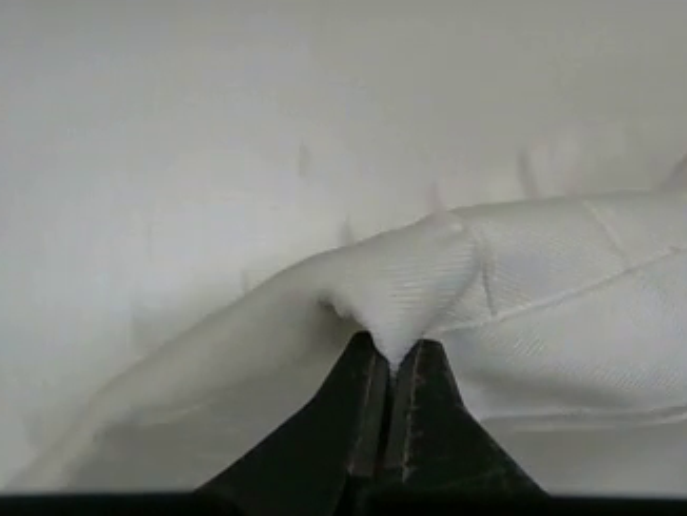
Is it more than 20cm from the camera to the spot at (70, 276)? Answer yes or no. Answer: Yes.
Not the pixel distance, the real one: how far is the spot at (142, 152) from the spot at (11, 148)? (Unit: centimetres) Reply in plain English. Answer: I'd say 6cm.
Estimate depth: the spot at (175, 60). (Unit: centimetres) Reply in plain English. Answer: Estimated at 42cm.
